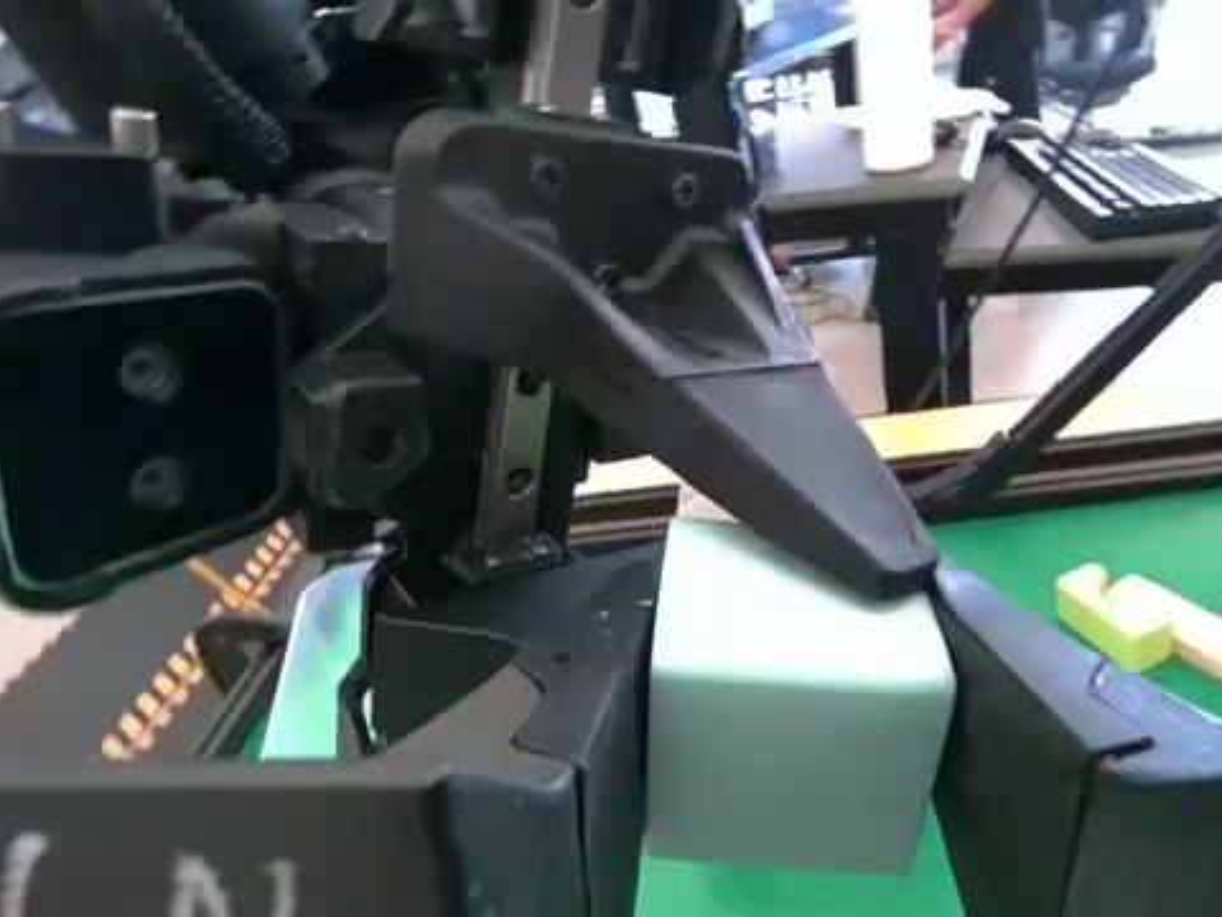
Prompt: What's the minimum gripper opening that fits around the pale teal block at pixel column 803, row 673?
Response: 0.03 m

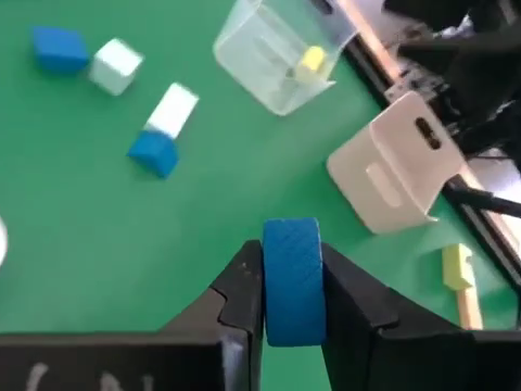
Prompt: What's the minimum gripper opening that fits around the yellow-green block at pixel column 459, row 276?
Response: 0.04 m

